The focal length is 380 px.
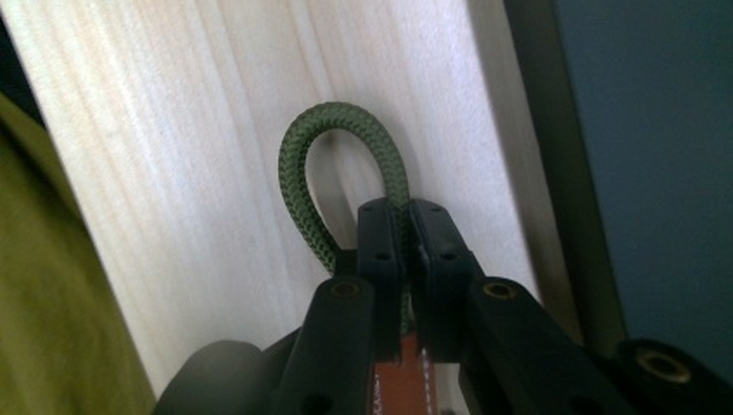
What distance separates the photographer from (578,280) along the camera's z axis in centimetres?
10.8

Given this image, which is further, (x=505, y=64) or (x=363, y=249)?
(x=505, y=64)

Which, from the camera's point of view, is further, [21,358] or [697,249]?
[21,358]

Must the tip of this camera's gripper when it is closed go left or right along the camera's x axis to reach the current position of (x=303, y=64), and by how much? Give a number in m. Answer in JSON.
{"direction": "left", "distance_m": 0.026}

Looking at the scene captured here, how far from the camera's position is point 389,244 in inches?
3.02

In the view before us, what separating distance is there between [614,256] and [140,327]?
5.83 inches

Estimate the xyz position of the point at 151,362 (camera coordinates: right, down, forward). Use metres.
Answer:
(-0.072, 0.052, 0.124)

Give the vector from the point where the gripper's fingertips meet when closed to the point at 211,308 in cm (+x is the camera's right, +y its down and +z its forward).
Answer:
(-5.8, 2.6, 0.8)

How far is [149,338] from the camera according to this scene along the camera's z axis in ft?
0.404

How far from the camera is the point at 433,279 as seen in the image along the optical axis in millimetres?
73

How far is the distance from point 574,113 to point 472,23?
36mm

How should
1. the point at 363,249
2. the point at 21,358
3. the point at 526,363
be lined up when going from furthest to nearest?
1. the point at 21,358
2. the point at 363,249
3. the point at 526,363

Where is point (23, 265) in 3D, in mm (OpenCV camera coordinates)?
(-153, 26, 167)

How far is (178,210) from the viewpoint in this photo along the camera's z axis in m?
0.114

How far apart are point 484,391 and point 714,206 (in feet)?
0.293

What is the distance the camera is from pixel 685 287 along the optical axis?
4.24 inches

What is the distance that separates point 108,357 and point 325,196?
0.157m

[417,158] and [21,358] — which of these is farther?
[21,358]

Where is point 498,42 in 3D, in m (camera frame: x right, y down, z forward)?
(0.035, -0.044, 0.100)

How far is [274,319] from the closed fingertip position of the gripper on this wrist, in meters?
0.048

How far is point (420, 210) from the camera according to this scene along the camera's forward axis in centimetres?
8.9

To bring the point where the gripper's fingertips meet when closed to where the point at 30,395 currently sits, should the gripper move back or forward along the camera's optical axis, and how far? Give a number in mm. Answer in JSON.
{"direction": "forward", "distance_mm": 56}

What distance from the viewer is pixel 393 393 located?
9.1cm

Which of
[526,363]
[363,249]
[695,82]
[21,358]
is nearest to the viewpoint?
[526,363]

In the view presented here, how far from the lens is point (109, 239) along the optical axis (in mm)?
117

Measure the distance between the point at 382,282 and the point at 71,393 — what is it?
0.188 m
